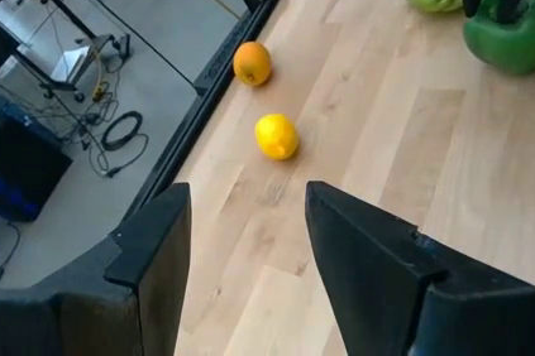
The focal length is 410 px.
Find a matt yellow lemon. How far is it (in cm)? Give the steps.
Pixel: (275, 130)
Endpoints: (276, 114), (276, 159)
Size in the image = 159 - 114 = 45 px
Real size ~ 5.7 cm
Distance from the camera = focal length * real size / size in the image = 410 * 5.7 / 45 = 51.9 cm
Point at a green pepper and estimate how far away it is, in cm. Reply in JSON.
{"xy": [514, 46], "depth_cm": 36.9}
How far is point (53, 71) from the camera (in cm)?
339.5
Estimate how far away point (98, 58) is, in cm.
331.9
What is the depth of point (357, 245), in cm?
7.5
